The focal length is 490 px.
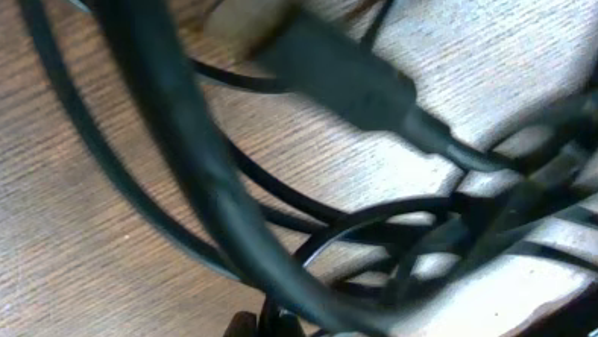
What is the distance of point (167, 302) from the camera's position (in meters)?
0.152

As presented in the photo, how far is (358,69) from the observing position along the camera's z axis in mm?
125

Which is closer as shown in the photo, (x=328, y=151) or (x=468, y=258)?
(x=328, y=151)

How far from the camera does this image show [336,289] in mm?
188

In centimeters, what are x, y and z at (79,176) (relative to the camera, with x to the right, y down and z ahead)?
(-5.0, 0.2, 11.0)

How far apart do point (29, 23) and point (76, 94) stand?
0.055ft

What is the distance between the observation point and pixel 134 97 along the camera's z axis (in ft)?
0.334

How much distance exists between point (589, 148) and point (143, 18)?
189 mm

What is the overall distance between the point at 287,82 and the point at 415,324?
0.553 ft

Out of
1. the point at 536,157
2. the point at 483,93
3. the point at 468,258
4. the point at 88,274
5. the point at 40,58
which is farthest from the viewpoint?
the point at 468,258

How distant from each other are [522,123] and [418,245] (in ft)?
0.192

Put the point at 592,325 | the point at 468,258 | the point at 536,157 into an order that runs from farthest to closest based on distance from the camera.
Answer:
the point at 592,325 > the point at 468,258 > the point at 536,157

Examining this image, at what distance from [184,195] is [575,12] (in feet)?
0.415

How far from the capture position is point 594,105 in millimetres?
187

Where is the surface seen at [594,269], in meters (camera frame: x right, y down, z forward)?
(0.180, 0.061, 0.307)

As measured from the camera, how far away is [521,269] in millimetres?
258

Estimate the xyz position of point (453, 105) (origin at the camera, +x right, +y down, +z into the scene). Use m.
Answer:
(0.047, -0.019, 0.152)

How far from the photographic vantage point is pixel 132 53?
0.094 m

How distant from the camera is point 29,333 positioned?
0.440 feet

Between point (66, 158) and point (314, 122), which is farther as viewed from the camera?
point (314, 122)

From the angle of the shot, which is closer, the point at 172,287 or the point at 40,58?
the point at 40,58

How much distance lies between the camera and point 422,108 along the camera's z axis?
0.480ft

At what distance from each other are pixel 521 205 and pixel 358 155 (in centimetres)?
10.0
